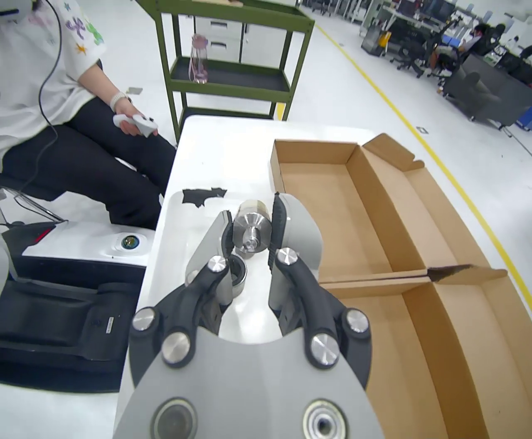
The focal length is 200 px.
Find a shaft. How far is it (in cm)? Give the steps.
Pixel: (250, 234)
Edge pixels: (232, 228), (271, 228)
Size in pixels = 271 − 232 = 39 px
Actual size ≈ 2.2 cm
Depth = focal length × actual size / size in pixels = 200 × 2.2 / 39 = 11.3 cm
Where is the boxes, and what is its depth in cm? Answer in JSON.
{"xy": [332, 200], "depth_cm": 44.9}
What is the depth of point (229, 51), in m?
1.534
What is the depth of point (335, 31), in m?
3.573
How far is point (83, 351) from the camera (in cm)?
47.7
